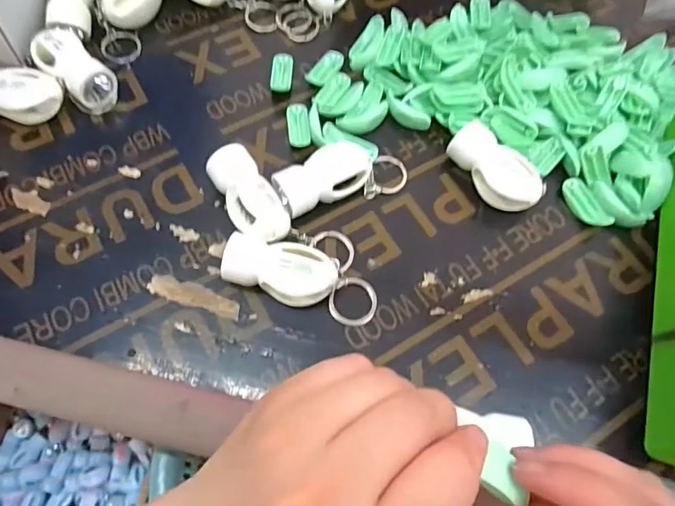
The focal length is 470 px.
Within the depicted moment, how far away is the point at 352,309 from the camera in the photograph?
29.1 centimetres

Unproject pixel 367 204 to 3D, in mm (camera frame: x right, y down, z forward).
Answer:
(20, -33, 322)

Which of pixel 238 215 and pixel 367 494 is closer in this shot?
pixel 367 494

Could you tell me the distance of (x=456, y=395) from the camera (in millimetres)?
276

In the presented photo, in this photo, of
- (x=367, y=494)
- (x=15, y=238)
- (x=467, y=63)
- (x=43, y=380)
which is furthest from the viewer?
(x=467, y=63)

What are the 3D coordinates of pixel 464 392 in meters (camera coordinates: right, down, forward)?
(0.074, 0.081, 0.277)

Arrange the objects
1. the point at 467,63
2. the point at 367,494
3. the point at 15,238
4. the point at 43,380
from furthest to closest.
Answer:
the point at 467,63
the point at 15,238
the point at 43,380
the point at 367,494

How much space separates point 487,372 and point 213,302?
171mm

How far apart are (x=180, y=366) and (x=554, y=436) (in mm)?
218

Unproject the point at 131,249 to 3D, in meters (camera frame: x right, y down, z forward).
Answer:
(-0.133, -0.002, 0.302)

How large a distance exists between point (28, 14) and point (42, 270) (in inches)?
7.72

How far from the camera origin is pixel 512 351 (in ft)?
0.943

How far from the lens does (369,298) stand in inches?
11.56

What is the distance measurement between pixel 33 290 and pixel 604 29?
18.40 inches

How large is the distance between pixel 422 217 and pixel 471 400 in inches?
4.78

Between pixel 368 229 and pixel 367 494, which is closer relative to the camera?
pixel 367 494

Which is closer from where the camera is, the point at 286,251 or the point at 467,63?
the point at 286,251

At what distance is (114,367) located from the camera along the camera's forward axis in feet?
0.898

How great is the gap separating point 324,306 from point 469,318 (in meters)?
0.091

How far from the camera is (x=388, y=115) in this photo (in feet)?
1.144

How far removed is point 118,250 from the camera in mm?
301

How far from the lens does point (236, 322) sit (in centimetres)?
28.7

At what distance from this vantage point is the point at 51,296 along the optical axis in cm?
28.6
